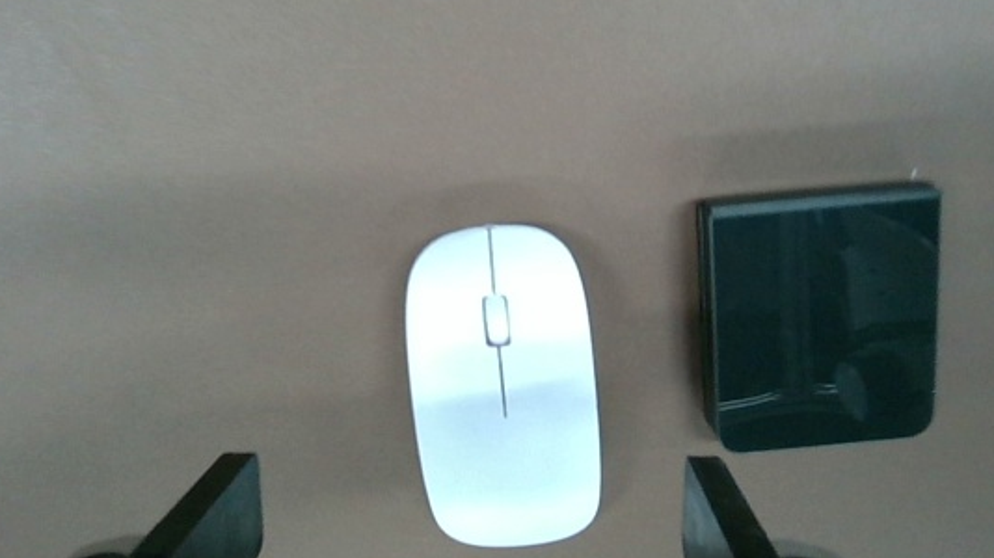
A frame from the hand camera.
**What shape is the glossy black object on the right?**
It is roughly square with rounded corners.

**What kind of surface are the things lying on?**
A plain brownish surface

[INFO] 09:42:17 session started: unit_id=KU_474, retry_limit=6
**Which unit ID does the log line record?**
The log line records the unit ID KU_474.

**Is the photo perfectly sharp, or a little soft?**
The photo is a little soft, with slightly blurry edges.

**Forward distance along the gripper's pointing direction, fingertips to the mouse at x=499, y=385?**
Along where the gripper points, the separation between its tips and the mouse at x=499, y=385 is 5.7 cm.

